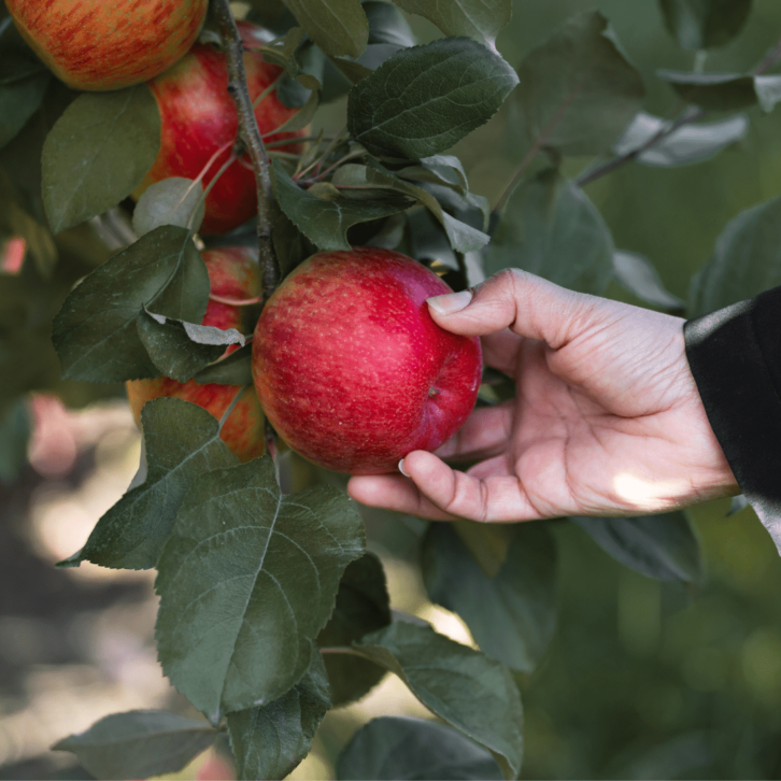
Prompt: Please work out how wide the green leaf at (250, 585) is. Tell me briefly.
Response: 6 centimeters or so.

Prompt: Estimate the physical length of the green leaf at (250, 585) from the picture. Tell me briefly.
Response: 9 centimeters, roughly.

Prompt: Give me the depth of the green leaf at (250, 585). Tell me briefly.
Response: Somewhere near 38 centimeters.

